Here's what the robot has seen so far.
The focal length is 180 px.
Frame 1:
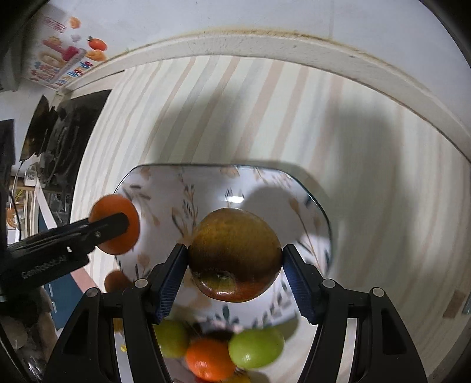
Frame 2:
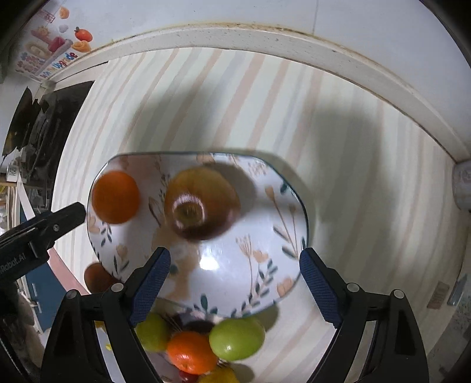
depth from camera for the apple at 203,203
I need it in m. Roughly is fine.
0.12
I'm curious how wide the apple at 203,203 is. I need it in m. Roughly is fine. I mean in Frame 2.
0.06
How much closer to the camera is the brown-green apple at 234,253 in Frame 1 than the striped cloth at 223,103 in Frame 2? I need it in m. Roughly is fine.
0.10
